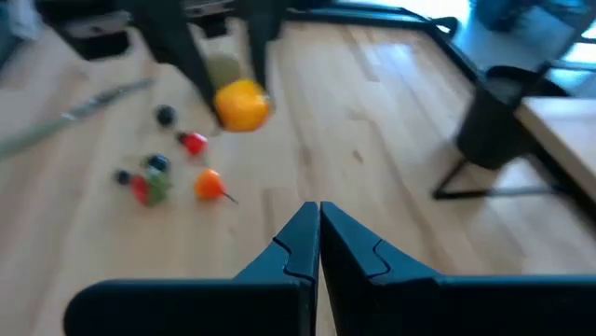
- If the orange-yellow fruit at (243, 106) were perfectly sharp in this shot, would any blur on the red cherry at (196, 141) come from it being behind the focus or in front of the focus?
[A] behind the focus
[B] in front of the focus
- [A]
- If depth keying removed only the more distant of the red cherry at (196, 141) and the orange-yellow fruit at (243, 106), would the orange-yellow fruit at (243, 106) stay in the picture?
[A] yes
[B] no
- [A]
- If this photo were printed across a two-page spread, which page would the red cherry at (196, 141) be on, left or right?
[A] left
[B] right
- [A]
